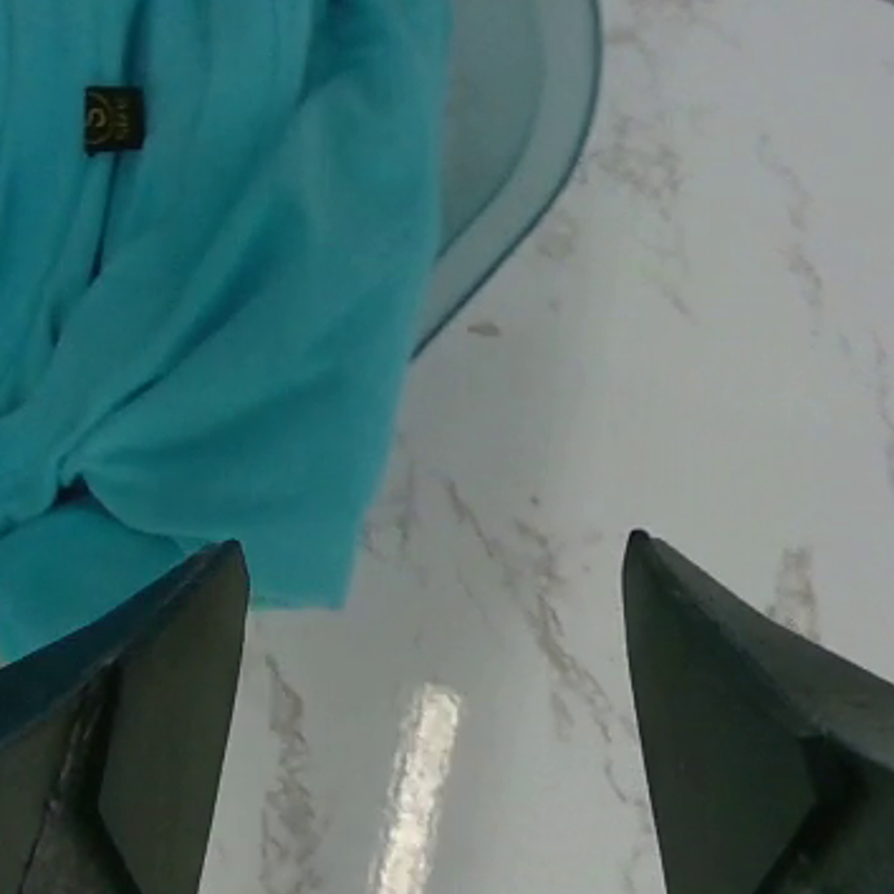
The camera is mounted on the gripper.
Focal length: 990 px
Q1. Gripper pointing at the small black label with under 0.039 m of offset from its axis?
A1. No.

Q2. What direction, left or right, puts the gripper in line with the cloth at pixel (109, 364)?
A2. Left.

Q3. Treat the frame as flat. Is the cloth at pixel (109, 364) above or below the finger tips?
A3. Above.

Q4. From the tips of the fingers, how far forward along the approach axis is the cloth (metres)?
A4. 0.084 m.

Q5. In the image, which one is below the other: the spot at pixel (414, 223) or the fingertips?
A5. The fingertips.

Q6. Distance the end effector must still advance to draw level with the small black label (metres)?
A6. 0.146 m.

